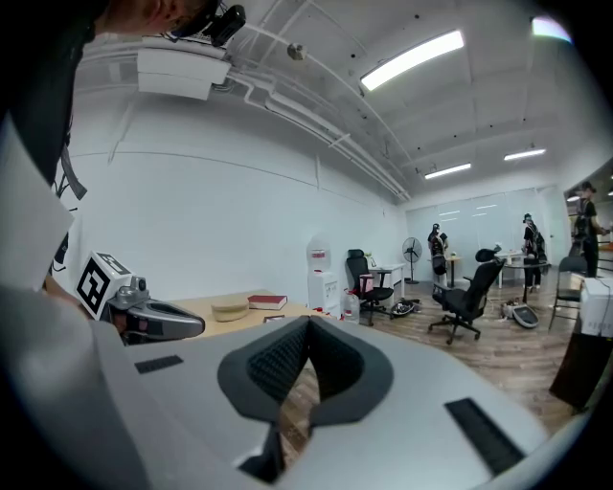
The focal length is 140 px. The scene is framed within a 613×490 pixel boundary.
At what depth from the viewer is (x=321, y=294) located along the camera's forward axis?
1.726m

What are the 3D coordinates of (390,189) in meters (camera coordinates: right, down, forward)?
(2.207, -1.567, 3.472)

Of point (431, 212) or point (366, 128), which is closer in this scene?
point (366, 128)

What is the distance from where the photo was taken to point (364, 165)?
2.515m

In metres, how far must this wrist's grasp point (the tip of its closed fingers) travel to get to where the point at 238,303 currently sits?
0.799

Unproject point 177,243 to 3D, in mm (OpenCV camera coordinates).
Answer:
(-1193, -28, 1046)

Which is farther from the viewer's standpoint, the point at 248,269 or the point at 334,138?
the point at 334,138

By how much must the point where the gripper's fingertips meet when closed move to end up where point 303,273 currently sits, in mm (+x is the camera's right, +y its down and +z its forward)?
(-71, 303, 1791)

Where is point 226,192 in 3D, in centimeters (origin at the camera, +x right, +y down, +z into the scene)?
(-87.6, -57.2, 136.2)

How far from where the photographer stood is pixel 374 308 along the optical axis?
221.7 centimetres

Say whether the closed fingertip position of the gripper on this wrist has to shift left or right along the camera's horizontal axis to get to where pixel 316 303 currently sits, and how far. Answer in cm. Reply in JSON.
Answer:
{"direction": "right", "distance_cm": 10.5}

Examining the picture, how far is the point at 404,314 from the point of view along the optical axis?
82.05 inches

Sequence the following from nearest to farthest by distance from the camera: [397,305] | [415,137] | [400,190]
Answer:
[397,305] → [415,137] → [400,190]

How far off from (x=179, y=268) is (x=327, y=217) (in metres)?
2.024

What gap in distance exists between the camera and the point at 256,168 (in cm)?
159.2

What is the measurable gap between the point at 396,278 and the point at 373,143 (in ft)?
11.706

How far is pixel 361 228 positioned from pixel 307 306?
194.1 centimetres

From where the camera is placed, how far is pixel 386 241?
372.2cm

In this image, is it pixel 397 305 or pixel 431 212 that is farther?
pixel 431 212

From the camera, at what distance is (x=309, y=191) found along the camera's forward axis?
210.3cm

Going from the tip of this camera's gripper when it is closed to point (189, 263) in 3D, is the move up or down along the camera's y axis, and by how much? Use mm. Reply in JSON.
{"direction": "down", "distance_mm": 104}

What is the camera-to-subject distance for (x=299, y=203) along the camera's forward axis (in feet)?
6.422

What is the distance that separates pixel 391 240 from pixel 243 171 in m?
4.131

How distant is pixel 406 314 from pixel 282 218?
2.534 meters

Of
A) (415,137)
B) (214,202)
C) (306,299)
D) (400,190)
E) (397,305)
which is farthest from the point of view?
(400,190)

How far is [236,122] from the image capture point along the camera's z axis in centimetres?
142.6

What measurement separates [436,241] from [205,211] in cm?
417.3
